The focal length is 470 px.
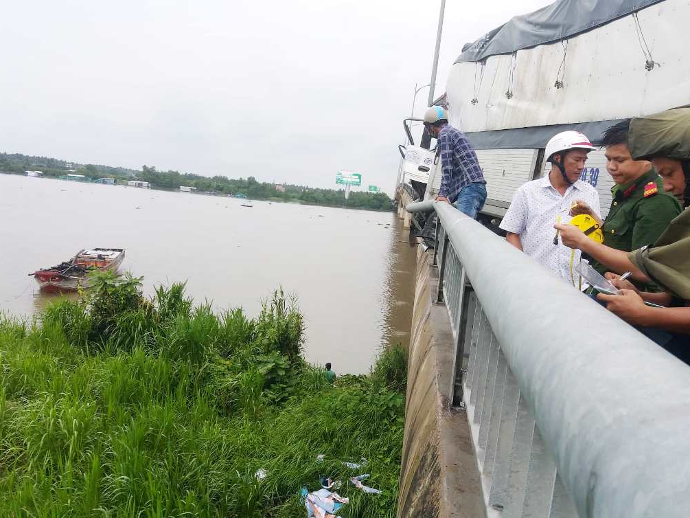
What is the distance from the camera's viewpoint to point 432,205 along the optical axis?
3819mm

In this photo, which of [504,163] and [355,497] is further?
[504,163]

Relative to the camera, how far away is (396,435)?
171 inches

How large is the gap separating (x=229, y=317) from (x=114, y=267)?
12.2m

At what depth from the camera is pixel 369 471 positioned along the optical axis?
3.91 m

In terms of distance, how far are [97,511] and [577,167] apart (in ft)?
12.2

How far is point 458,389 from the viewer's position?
2027mm

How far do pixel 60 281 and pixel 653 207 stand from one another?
17.8 m

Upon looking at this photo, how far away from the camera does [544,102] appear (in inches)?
266

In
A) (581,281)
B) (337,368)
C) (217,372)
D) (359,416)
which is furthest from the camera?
(337,368)

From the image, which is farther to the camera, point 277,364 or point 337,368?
point 337,368

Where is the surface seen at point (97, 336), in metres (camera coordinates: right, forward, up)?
(-3.64, 6.99, -1.14)

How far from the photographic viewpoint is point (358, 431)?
4503 millimetres

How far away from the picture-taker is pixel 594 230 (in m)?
2.40

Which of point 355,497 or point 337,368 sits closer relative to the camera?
point 355,497

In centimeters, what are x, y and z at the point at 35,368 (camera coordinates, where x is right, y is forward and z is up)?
(-351, 541, -124)

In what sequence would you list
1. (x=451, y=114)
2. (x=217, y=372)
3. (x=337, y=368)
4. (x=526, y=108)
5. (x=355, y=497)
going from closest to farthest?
(x=355, y=497) < (x=217, y=372) < (x=526, y=108) < (x=337, y=368) < (x=451, y=114)

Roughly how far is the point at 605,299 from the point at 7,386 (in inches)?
228

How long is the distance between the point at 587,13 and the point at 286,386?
19.6 ft

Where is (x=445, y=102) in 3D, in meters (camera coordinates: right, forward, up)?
(2.57, 12.16, 4.02)

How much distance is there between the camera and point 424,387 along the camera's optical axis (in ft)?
8.50

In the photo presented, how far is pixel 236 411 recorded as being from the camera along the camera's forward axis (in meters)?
5.20

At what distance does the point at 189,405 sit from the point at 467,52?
27.4 ft
